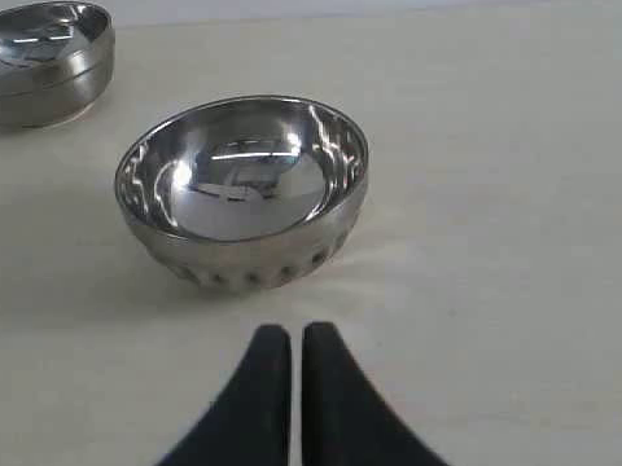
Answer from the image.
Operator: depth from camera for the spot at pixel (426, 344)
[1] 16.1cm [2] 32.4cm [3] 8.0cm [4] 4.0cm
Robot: [2] 32.4cm
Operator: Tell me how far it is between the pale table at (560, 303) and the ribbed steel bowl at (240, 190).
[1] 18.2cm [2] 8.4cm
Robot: [1] 18.2cm
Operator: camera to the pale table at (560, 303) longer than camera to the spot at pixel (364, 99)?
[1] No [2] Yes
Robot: [1] No
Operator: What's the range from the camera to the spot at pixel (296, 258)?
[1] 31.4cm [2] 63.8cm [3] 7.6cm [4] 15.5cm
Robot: [1] 31.4cm
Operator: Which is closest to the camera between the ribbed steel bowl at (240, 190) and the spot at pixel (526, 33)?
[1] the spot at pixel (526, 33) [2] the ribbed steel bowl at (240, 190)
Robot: [2] the ribbed steel bowl at (240, 190)
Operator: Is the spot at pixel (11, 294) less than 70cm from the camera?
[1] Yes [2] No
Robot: [1] Yes
